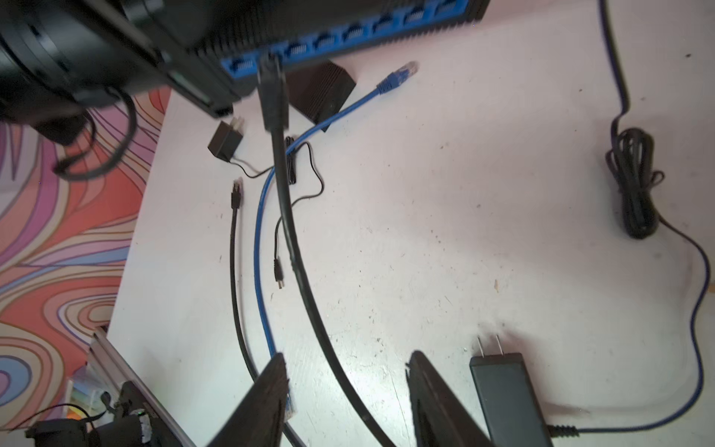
Question: If you use the switch @ [348, 37] as a reference, is the larger adapter @ [503, 390] on the left or the right in the photo?
Answer: right

Question: With respect to the larger adapter @ [503, 390], where is the small adapter @ [225, 143] in depth from the camera: farther or closer?
Answer: farther

Question: Does the small adapter @ [225, 143] have to be shifted right or left in the frame to come in line with the gripper?
Answer: right

Question: With the small adapter @ [225, 143] as the destination, does the switch @ [348, 37] travel closer to the camera or farther from the camera?
Answer: farther

